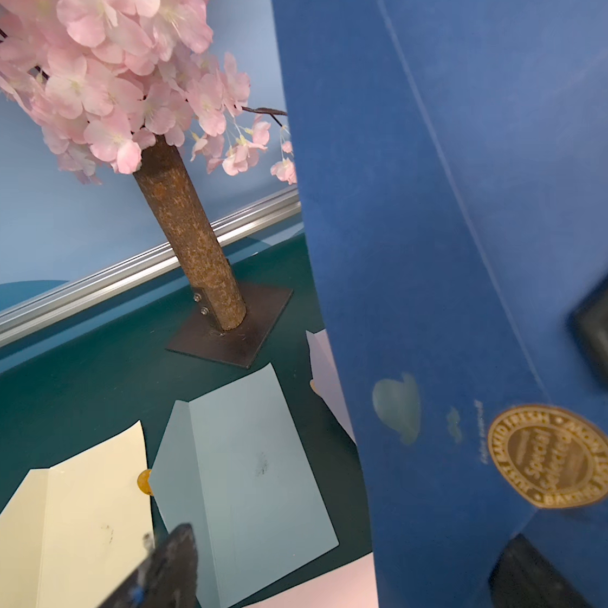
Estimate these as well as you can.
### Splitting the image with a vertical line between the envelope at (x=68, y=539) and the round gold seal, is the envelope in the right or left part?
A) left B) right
A)

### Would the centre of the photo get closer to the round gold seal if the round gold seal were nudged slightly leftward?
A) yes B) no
A)

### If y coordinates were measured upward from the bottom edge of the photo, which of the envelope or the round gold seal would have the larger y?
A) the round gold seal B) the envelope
A)

